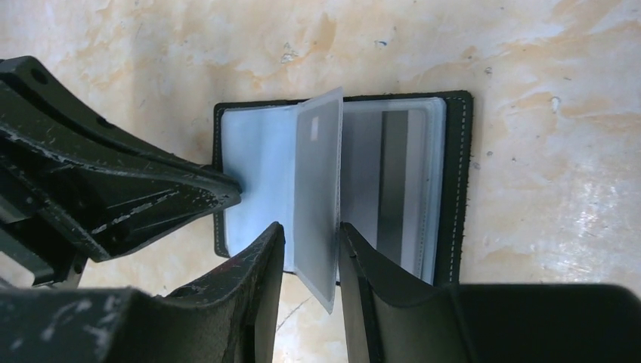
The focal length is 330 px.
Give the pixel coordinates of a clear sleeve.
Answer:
(317, 181)

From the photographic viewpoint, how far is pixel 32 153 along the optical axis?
0.143 m

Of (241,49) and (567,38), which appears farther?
(241,49)

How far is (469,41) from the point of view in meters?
0.150

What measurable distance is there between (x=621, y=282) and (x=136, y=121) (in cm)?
31.6

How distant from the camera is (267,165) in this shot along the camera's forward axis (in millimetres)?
196

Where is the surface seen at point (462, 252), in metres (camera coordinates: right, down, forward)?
(0.069, 0.033, 0.157)

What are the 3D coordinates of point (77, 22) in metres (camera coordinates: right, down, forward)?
(-0.222, -0.147, 0.295)

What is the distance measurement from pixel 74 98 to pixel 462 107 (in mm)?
190

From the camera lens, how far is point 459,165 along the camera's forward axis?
149 mm

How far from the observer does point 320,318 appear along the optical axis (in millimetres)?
196

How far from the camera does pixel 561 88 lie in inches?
5.31

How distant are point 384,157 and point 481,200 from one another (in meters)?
0.049

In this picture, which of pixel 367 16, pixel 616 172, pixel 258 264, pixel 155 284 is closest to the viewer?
pixel 258 264

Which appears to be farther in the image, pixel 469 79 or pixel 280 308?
pixel 280 308

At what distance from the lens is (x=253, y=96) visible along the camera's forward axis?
8.21 inches

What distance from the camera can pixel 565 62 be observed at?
134 mm

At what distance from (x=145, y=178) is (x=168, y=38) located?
0.420ft
